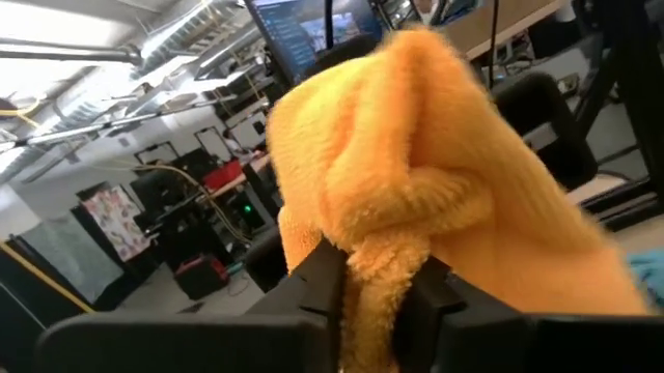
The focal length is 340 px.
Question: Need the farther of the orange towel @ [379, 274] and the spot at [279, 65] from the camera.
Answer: The spot at [279, 65]

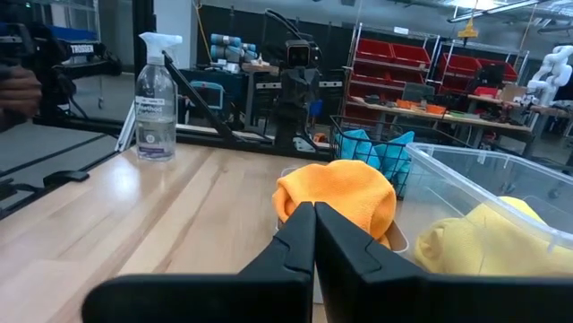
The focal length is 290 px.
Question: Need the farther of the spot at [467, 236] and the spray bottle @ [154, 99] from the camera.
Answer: The spray bottle @ [154, 99]

